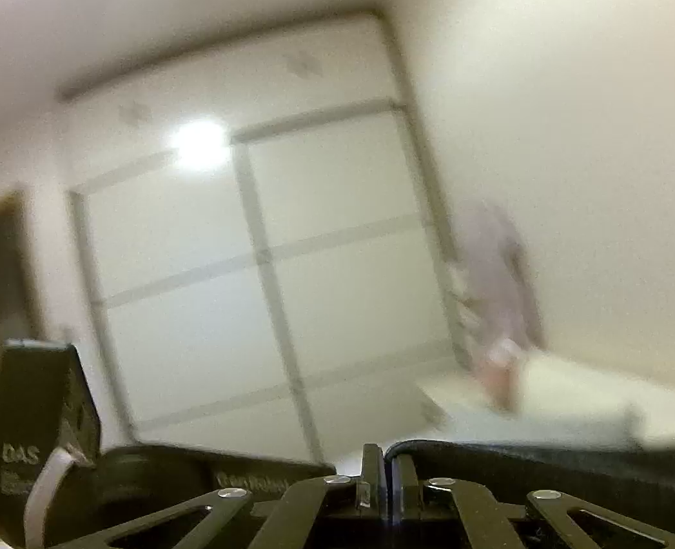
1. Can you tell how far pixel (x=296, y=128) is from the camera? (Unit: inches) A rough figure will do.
84 in.
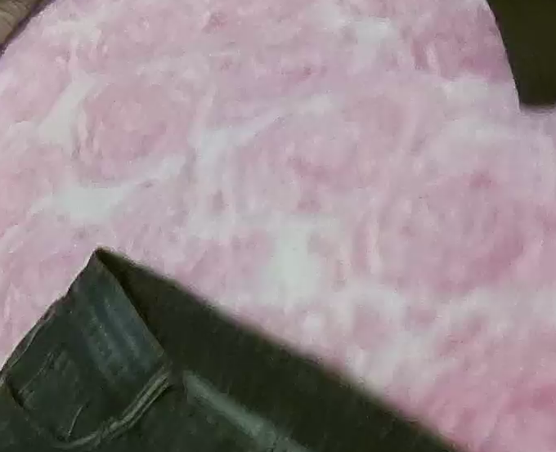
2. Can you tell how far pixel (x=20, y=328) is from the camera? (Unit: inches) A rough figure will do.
18 in.
